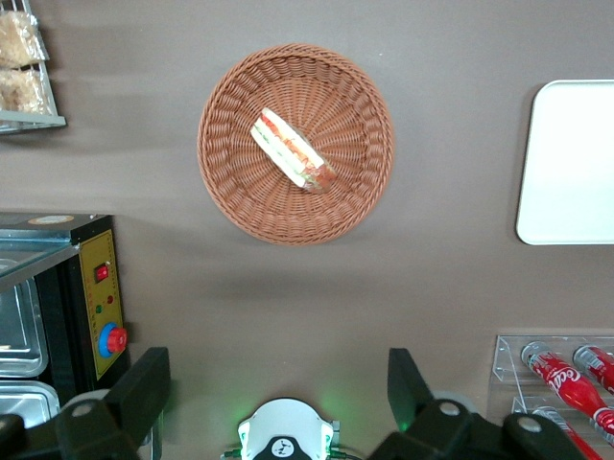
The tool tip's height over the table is 18.8 in.
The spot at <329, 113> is 0.6 in above the table.
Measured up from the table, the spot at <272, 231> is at 1.7 in.
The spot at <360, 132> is 0.6 in above the table.
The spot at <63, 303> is 5.5 in above the table.
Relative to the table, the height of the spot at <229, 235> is 0.0 in.
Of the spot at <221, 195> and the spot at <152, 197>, the spot at <221, 195> is higher.
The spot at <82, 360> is 5.1 in above the table.
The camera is 24.5 in above the table.
